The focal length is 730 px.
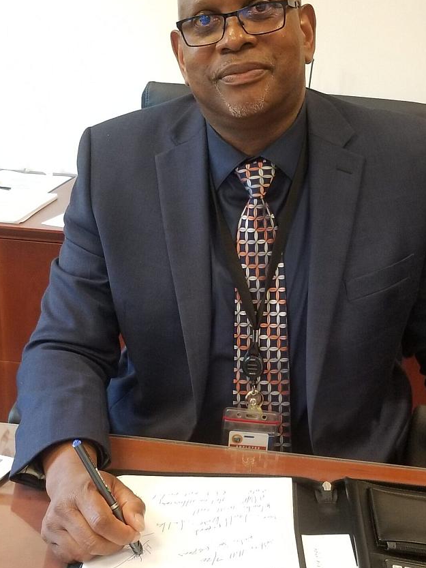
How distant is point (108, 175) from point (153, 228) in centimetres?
15

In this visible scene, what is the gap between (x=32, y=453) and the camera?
102 centimetres

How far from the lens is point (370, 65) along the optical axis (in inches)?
97.6

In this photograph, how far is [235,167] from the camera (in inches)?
54.4

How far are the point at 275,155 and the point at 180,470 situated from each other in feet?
2.07

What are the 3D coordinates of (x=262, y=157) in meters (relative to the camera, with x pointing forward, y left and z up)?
(1.38, -0.09, 0.24)

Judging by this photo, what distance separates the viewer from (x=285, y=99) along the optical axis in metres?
1.35

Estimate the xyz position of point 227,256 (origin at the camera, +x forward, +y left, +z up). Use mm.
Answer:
(1332, -26, 51)

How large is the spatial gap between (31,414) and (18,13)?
195 cm

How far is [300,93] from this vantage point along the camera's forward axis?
140 centimetres

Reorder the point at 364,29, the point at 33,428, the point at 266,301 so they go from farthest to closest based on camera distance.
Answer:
the point at 364,29, the point at 266,301, the point at 33,428

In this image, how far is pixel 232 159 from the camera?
1.39 meters

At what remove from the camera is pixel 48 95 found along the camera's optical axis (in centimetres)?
270

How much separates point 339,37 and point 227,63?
1.28 meters

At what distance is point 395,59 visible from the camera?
2.46 m

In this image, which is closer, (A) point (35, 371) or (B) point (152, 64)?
(A) point (35, 371)

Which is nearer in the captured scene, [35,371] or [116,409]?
[35,371]

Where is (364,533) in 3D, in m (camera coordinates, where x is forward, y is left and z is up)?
(0.86, -0.18, -0.30)

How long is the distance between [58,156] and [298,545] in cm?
219

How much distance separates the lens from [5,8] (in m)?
2.62

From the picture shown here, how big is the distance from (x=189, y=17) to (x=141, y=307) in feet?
1.78

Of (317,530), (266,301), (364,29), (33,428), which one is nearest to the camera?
(317,530)

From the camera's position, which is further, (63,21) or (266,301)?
(63,21)
